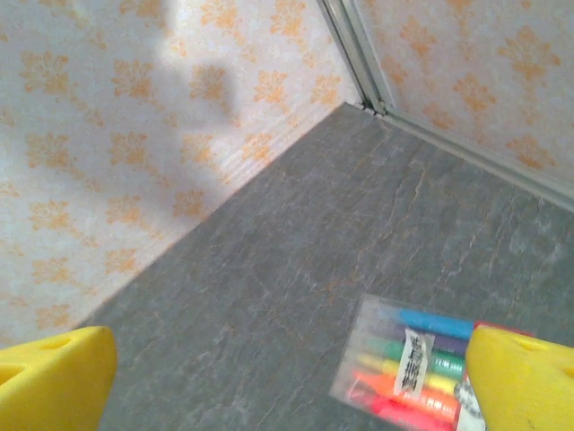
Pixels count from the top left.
From the camera's viewpoint, the farther of the surface at <517, 372> and the surface at <445, 415> is the surface at <445, 415>.
The surface at <187, 367> is at a depth of 41.0 cm.
The estimated depth of the surface at <193, 254> from the camera is 53.5 cm.
The surface at <412, 46> sits 43.6 cm from the camera.
Along the camera's viewing axis, the surface at <30, 321> is 55.1 cm out.
The photo places the surface at <123, 77> at a depth of 43.9 cm.
